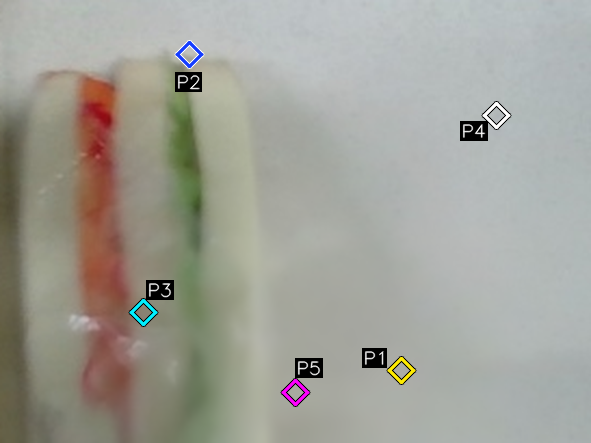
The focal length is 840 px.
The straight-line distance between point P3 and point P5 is nine centimetres.
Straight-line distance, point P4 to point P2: eight centimetres.
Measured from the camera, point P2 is twenty-one centimetres away.
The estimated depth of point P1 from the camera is twenty-three centimetres.
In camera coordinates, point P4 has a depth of twenty-two centimetres.
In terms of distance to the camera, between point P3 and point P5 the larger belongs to point P5.
